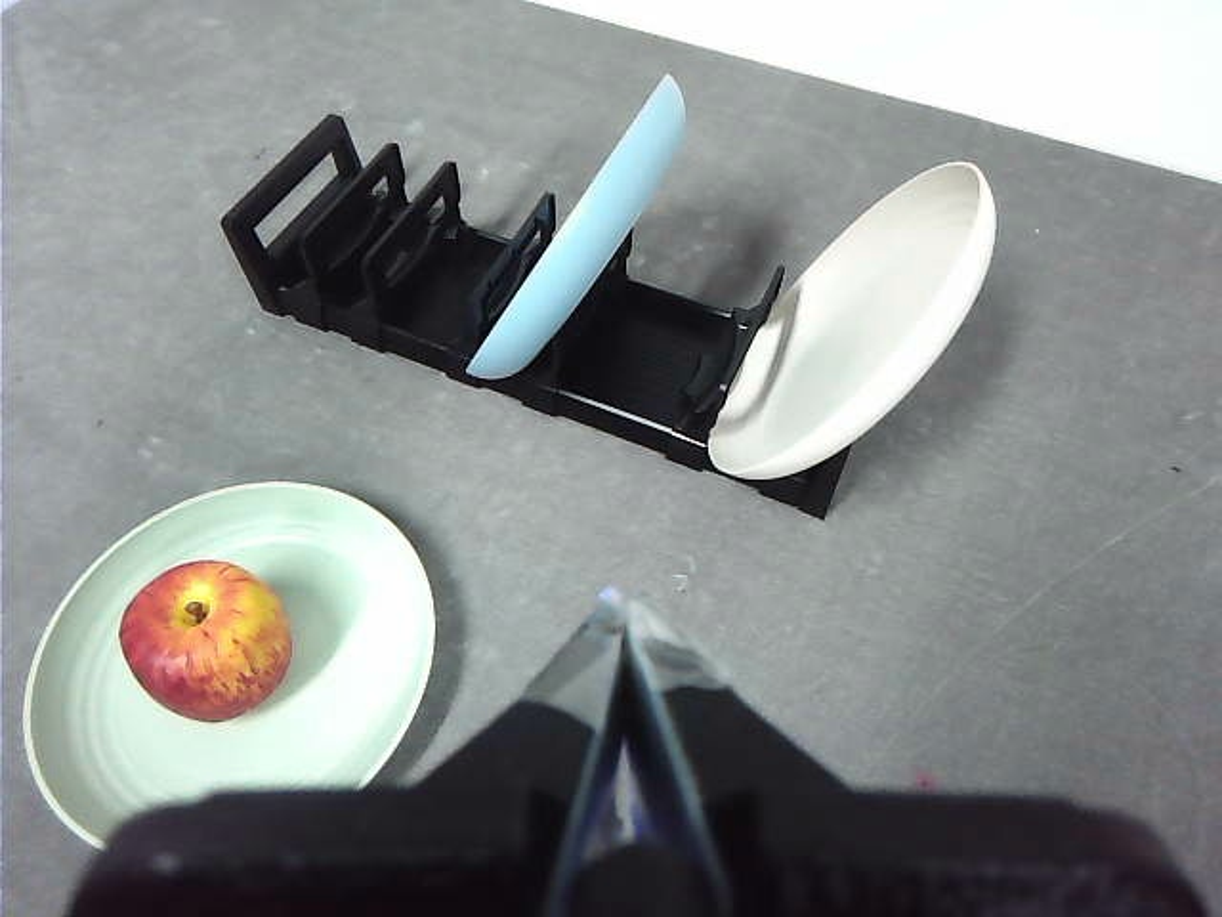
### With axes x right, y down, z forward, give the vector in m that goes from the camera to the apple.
(-0.192, 0.084, 0.394)

